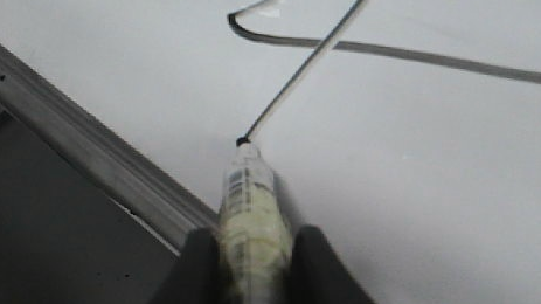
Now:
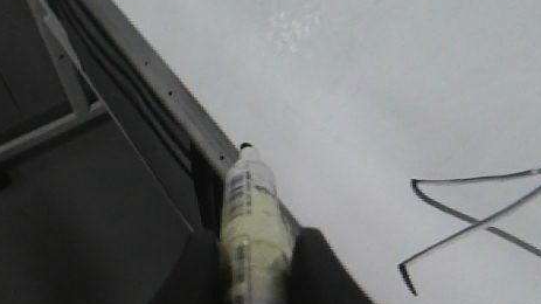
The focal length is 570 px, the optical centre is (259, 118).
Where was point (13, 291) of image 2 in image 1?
out of view
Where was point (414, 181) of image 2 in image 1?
[231, 17]
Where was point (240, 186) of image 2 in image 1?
moved
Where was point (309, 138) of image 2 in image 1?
[94, 9]
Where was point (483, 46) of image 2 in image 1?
out of view
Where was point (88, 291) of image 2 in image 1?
[46, 294]
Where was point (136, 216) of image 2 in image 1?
[76, 204]
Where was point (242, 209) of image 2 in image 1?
moved
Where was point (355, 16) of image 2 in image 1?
out of view
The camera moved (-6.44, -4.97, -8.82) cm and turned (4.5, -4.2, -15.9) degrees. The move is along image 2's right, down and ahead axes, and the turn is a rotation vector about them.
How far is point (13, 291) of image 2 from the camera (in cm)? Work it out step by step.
Same point in image 1: out of view, so can't triangulate
Depth by eye ≈ 123.4 cm
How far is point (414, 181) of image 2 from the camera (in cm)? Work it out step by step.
Same point in image 1: (231, 17)
Lens distortion: small
Without the rotation = (231, 17) rotated by (-4.5, 4.2, 15.9) degrees = (295, 64)
Disparity in x = 295 - 414 = -119 px
Pixels from centre = 295 - 259 = 36 px
Depth = (focal length · move right - pixels from centre · move ahead) / disparity = (570 · (-6.44) - 36 · (-8.82)) / (-119) = (-3670.8 - (-317.52)) / (-119) = -3353.28 / (-119) = 28.2 cm
